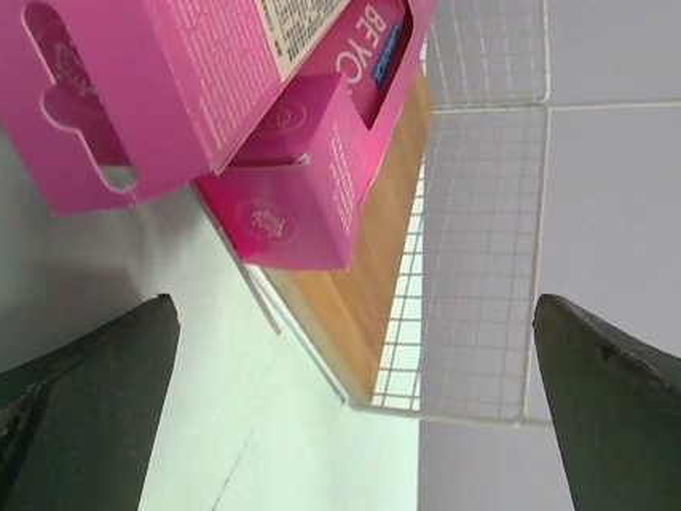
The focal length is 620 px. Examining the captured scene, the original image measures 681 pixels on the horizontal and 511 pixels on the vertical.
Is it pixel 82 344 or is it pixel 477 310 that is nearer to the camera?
pixel 82 344

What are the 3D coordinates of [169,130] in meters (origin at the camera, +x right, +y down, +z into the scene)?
(-0.026, -0.019, 0.094)

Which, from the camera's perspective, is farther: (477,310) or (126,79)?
(477,310)

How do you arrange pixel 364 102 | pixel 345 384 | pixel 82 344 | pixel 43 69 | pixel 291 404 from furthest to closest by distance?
pixel 345 384 > pixel 291 404 > pixel 364 102 > pixel 82 344 > pixel 43 69

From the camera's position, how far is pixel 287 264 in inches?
6.18

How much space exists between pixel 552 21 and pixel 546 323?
38.1 centimetres

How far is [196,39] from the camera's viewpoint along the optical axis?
3.73 inches

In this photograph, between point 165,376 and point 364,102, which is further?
point 364,102

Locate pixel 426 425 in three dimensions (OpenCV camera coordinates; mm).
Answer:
(69, 135, 500)

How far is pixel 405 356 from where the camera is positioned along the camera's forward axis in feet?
1.29

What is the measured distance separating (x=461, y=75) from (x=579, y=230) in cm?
14.6

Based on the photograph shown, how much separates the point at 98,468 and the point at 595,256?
1.350ft

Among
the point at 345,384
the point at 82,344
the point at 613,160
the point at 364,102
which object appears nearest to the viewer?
the point at 82,344

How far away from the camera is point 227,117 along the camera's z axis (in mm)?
103

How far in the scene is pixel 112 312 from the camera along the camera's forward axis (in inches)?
5.63

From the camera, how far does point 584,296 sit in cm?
45.4

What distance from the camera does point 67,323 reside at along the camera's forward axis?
0.13 m

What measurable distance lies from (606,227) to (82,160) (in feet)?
1.38

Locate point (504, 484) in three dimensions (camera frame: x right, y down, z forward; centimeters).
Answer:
(12.7, 17.7, 48.3)

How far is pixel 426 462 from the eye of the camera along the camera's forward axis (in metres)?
0.50

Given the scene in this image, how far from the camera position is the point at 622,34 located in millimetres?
436

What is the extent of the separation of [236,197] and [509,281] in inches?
14.27

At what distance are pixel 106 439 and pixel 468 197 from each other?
15.56 inches
